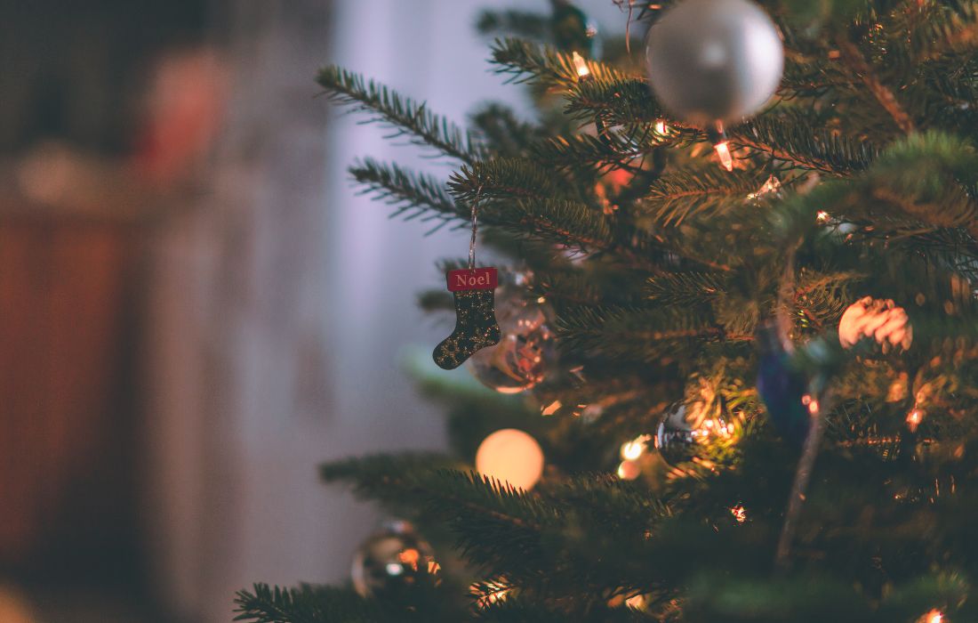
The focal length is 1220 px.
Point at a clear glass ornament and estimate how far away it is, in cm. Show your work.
Pixel: (517, 343)
Endpoints: (506, 392), (525, 281)
Apparent span = √((525 - 506)² + (392 - 281)²) = 113 px
True span ≈ 6.5 cm
Depth = focal length × true span / apparent span = 1220 × 6.5 / 113 = 70.2 cm
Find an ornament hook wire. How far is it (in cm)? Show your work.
Pixel: (475, 228)
Endpoints: (470, 270), (479, 184)
Apparent span = √((479 - 470)² + (270 - 184)²) = 86 px
True span ≈ 4.5 cm
Depth = focal length × true span / apparent span = 1220 × 4.5 / 86 = 63.8 cm
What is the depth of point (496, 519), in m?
0.602
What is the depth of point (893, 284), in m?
0.592
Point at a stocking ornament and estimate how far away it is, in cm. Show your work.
Pixel: (469, 309)
Endpoints: (461, 363), (481, 189)
Apparent span = √((481 - 461)² + (363 - 189)²) = 175 px
True span ≈ 9.2 cm
Depth = focal length × true span / apparent span = 1220 × 9.2 / 175 = 64.1 cm
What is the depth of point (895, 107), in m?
0.572
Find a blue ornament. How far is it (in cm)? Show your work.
Pixel: (783, 387)
Endpoints: (765, 323), (800, 445)
Apparent span = √((800 - 765)² + (445 - 323)²) = 127 px
True span ≈ 5.6 cm
Depth = focal length × true span / apparent span = 1220 × 5.6 / 127 = 53.8 cm
